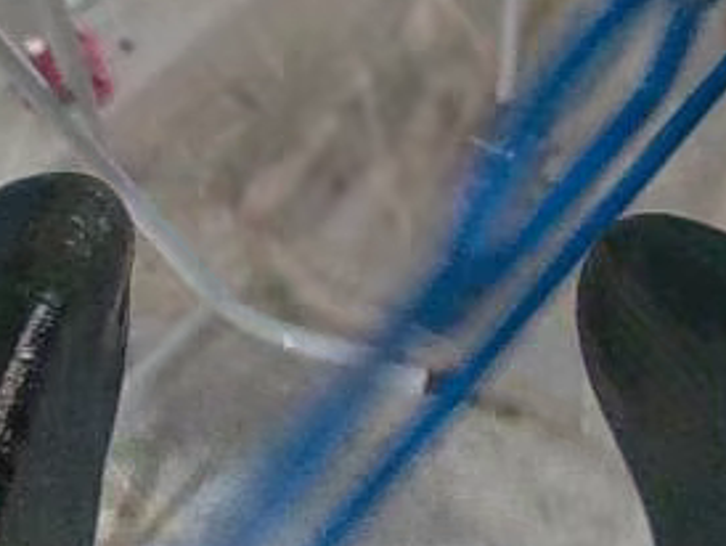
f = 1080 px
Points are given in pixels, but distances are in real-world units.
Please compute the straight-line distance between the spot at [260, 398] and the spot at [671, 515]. Roughly 39.8 inches
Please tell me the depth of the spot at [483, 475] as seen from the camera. Roughly 38.3 inches
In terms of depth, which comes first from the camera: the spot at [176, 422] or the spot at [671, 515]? The spot at [671, 515]
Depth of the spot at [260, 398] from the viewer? Roughly 42.7 inches
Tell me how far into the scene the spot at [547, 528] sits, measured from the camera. Roughly 36.6 inches
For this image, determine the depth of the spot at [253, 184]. Roughly 50.8 inches
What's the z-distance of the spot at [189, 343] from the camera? Roughly 45.6 inches
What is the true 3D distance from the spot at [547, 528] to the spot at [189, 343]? Roughly 16.9 inches
